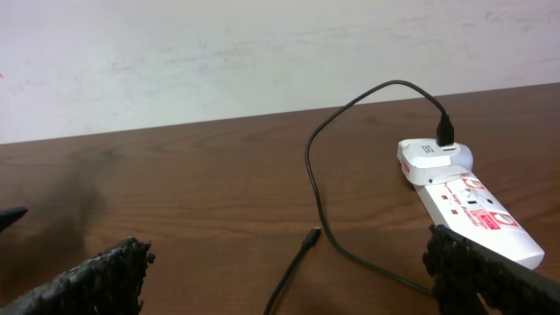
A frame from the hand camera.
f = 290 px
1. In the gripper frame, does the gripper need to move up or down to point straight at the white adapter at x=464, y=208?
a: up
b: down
b
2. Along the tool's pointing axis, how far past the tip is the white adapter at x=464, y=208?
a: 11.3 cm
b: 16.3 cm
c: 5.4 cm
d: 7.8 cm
b
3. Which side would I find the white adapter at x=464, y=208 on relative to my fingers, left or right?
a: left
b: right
b
